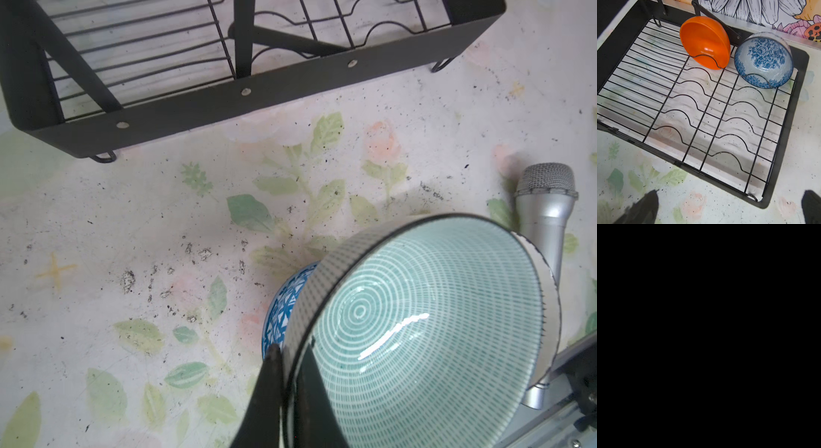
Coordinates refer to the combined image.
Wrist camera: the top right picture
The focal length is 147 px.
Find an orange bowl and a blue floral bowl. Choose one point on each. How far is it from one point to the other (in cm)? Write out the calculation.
Orange bowl: pixel (704, 42), depth ≈ 32.4 cm
Blue floral bowl: pixel (763, 60), depth ≈ 33.1 cm
Offset across the image ≈ 13.7 cm
Depth offset = 33.1 - 32.4 = 0.7 cm
Straight-line distance = sqrt(offset across the image^2 + depth offset^2) = sqrt(13.7^2 + 0.7^2) = 13.7 cm
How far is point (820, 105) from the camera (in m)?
0.34
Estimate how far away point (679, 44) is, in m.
0.37
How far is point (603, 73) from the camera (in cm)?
32.6
